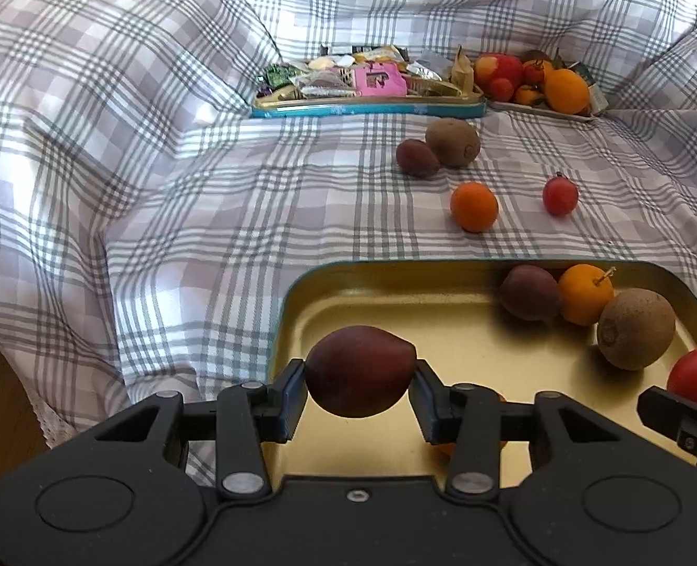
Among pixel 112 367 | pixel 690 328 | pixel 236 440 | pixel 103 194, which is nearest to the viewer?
pixel 236 440

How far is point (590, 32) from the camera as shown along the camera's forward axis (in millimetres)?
456

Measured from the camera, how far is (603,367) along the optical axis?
0.221m

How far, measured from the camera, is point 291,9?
0.526 m

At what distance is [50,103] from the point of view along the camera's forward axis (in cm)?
26.1

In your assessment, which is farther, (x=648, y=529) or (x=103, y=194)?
(x=103, y=194)

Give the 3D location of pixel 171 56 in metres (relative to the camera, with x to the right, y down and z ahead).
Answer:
(-0.223, -0.280, 0.387)

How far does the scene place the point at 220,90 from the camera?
1.517 feet

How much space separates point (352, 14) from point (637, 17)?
479 mm

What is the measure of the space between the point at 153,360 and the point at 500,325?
258 mm

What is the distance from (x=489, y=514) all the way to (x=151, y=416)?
0.261 ft

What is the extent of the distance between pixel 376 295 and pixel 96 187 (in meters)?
0.318

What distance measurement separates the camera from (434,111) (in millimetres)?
435

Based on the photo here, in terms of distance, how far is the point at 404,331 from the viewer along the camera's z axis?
0.251m

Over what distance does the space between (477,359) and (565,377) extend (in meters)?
0.062

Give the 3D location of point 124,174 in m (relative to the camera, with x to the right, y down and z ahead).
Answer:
(-0.252, -0.120, 0.373)

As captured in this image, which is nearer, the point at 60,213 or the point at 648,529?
the point at 648,529

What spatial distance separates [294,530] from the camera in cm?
5.0

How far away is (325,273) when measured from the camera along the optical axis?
0.255 m

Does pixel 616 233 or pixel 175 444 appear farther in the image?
pixel 616 233

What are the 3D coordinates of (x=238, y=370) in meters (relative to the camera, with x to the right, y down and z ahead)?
(-0.069, 0.055, 0.233)

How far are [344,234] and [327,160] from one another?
11.8 centimetres

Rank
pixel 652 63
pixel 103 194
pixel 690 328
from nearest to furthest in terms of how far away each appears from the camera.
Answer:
pixel 690 328, pixel 103 194, pixel 652 63
